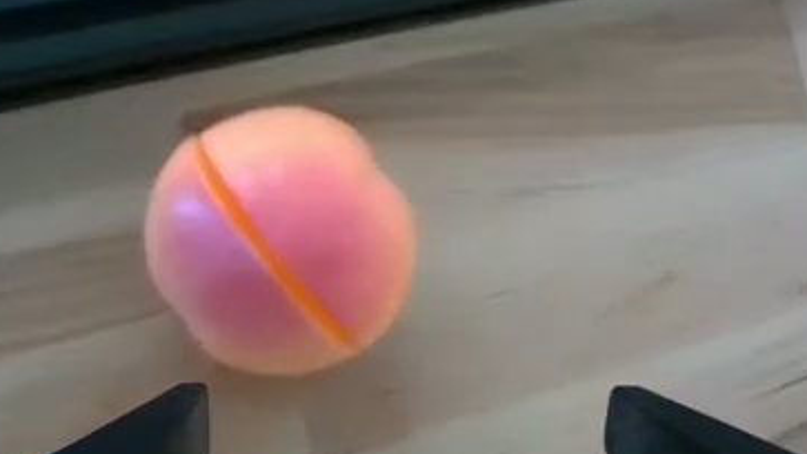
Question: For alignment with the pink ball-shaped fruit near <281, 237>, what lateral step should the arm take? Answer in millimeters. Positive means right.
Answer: -22

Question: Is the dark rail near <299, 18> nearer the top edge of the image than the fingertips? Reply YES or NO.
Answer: YES

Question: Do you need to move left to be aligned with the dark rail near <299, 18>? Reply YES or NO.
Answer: YES

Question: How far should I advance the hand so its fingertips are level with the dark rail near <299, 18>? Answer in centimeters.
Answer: 7.6

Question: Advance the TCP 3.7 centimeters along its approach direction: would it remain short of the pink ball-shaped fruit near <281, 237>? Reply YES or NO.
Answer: NO

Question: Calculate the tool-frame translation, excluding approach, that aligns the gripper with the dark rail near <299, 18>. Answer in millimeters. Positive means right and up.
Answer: (-21, 57)

